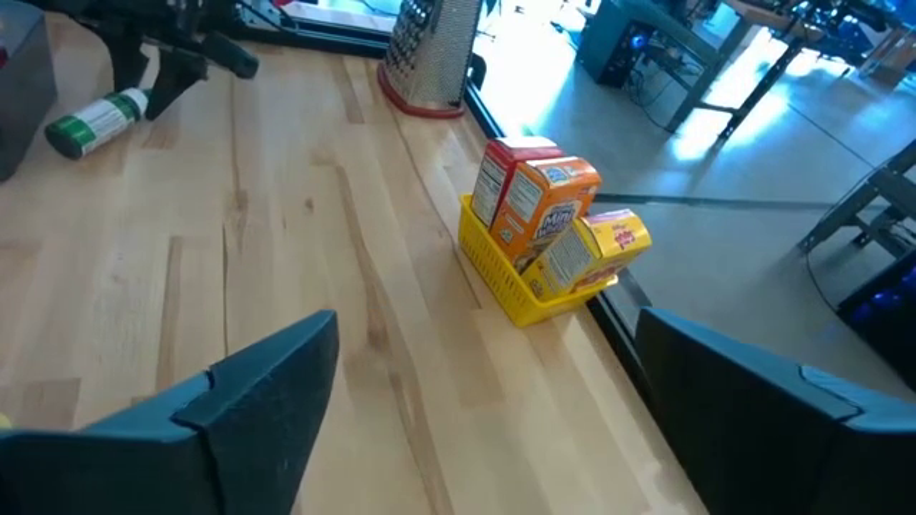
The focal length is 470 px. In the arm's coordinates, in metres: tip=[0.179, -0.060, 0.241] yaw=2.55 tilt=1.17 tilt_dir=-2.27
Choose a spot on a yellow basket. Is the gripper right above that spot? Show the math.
Yellow basket: pixel (525, 309)
Where the gripper would land: below the picture
Error right in the picture ~ 0.118 m
Error up in the picture ~ 0.212 m
Picture right, in the arm's axes = (cos(yaw), sin(yaw)) = (cos(2.55), sin(2.55)) = (-0.830, 0.558)
Picture up, in the arm's axes = (-sin(yaw), cos(yaw)) = (-0.558, -0.830)
Move = error right * picture right + error up * picture up = 0.118 * (-0.830, 0.558) + 0.212 * (-0.558, -0.830) = (-0.216, -0.110) m
Target = tip + move = (0.179, -0.060) + (-0.216, -0.110) = (-0.037, -0.170) m
Distance to move = sqrt((-0.216)**2 + (-0.110)**2) = 0.242 m
Lined up (within 0.02 m)? 0.242 >= 0.02, so no
